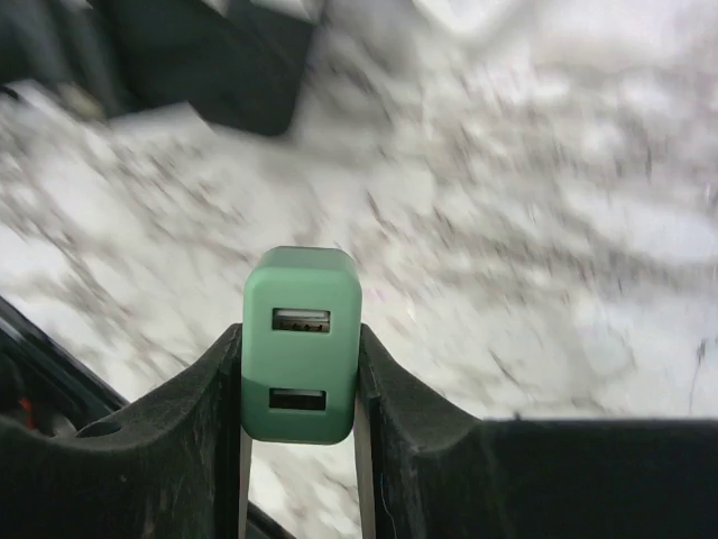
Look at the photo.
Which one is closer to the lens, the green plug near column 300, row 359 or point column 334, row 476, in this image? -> Pretty sure it's the green plug near column 300, row 359.
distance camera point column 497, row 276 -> That's 28.1 cm.
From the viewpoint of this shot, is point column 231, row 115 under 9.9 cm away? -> no
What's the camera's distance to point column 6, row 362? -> Point column 6, row 362 sits about 43.9 cm away.
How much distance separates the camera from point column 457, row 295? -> 29.0 cm from the camera.
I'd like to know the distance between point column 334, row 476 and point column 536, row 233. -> Looks like 20.9 cm.
